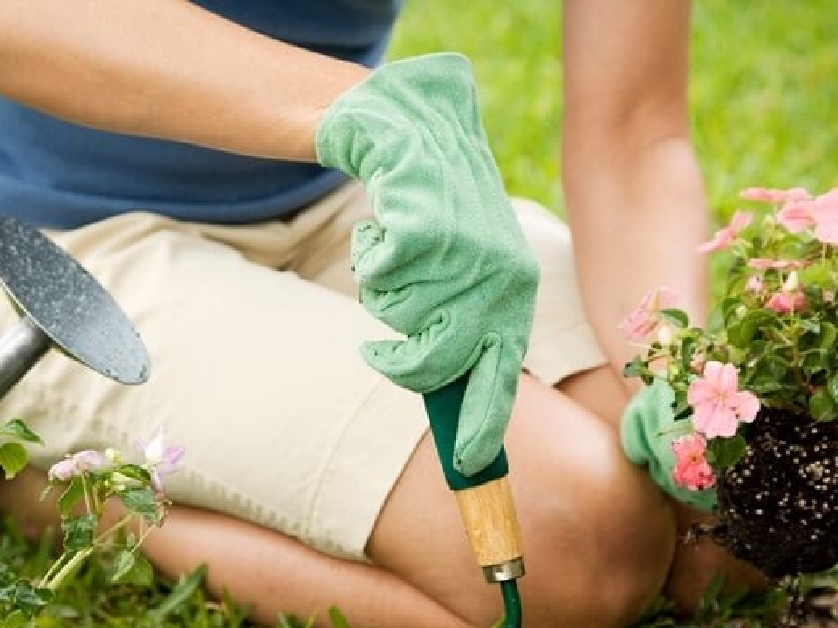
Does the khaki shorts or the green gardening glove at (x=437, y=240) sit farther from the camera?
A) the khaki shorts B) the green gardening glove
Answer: A
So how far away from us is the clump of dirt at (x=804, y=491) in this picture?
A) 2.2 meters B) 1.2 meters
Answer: B
